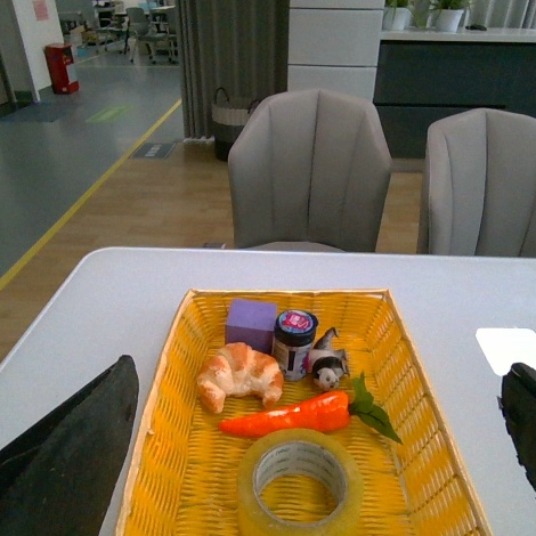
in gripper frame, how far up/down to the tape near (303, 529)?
27.4 centimeters down.
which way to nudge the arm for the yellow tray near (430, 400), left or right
Right.
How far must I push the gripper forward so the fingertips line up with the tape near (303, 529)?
13.0 centimeters.
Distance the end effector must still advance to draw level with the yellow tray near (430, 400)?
25.4 centimeters.
